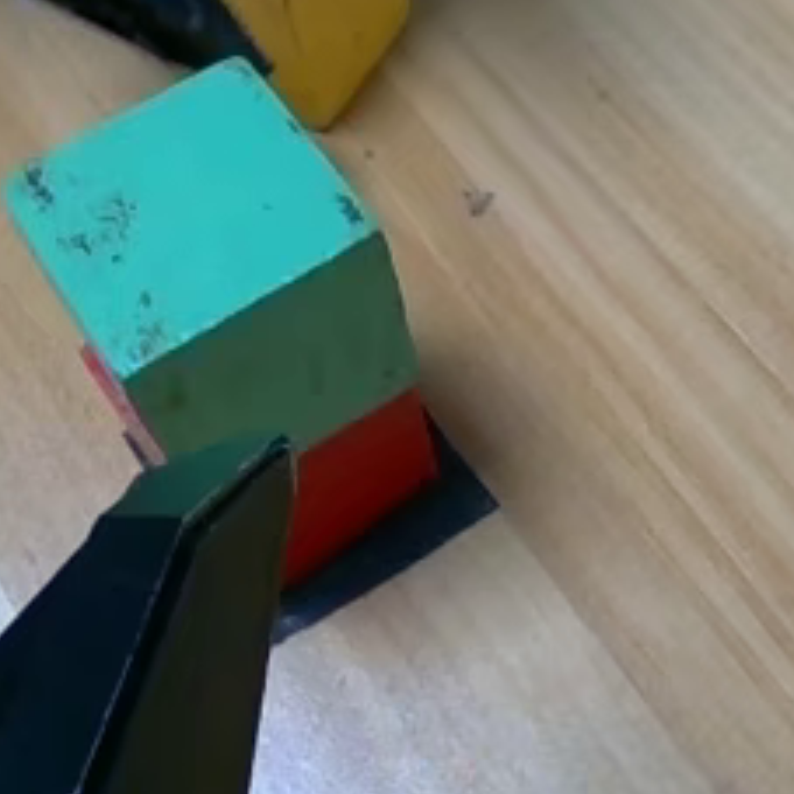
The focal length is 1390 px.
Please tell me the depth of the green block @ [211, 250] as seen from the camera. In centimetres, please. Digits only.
19.3
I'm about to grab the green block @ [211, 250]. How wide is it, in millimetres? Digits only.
42
